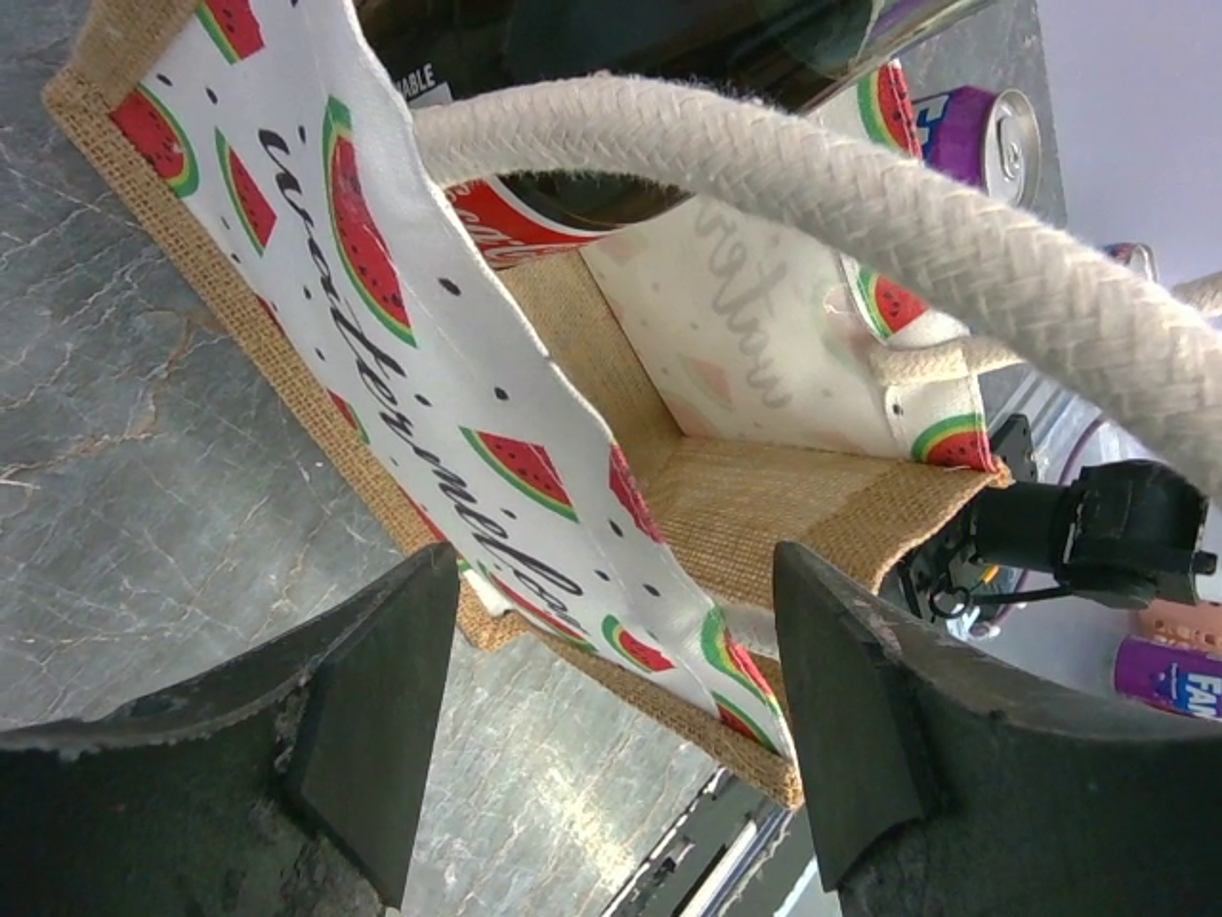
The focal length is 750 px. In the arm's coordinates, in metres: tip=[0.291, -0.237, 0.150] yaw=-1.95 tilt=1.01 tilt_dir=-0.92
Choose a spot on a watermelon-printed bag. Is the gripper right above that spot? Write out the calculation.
Watermelon-printed bag: at (499, 421)
Spot straight below the gripper: (471, 520)
Error right in the image ≈ -0.013 m (measured parallel to the ground, though from here the point appears right of the landing spot)
Error up in the image ≈ 0.026 m
Image right, in the arm's axes = (cos(yaw), sin(yaw)) = (cos(-1.95), sin(-1.95)) = (-0.370, -0.929)
Image up, in the arm's axes = (-sin(yaw), cos(yaw)) = (0.929, -0.370)
Move = error right × image right + error up × image up = -0.013 × (-0.370, -0.929) + 0.026 × (0.929, -0.370) = (0.029, 0.002) m
Goal = tip + move = (0.291, -0.237) + (0.029, 0.002) = (0.320, -0.235) m
Distance to move = √(0.029² + 0.002²) = 0.029 m
Lined up (within 0.02 m)? 0.029 ≥ 0.02, so no
